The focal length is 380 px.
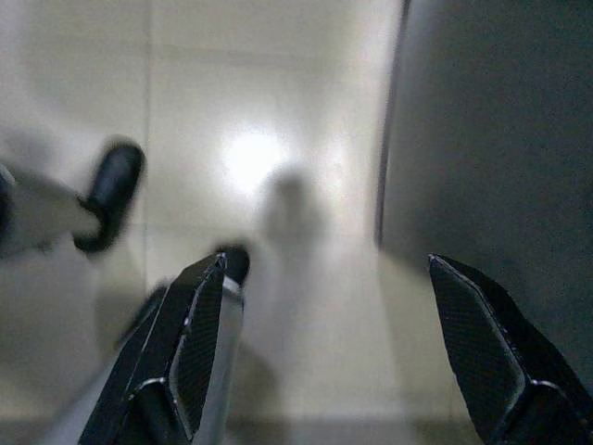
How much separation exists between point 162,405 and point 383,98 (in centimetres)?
65.6

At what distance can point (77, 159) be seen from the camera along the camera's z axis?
24.49 inches

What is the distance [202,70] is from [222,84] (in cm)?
3.9

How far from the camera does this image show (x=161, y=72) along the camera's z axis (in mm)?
610

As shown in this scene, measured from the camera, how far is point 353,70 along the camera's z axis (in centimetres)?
64.4

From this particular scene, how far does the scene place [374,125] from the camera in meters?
0.658

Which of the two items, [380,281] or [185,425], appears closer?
[185,425]

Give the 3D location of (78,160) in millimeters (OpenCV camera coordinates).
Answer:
(-363, -94, 622)

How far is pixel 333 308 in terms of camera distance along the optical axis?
2.228 ft

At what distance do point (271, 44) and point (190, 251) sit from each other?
37.0 centimetres

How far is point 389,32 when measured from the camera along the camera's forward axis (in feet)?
2.116

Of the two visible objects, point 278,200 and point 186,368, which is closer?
point 186,368

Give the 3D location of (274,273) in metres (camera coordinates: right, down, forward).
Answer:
(-0.039, 0.099, 0.660)

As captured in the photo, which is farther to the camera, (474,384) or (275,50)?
(275,50)

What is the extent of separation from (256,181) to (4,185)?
37.1 centimetres

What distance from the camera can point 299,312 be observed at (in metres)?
0.672

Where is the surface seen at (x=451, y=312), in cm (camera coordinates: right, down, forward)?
(4.2, 2.6, 10.1)

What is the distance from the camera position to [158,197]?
2.057ft

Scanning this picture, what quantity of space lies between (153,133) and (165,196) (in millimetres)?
105

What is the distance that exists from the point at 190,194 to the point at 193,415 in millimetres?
580

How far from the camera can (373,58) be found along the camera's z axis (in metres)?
0.647
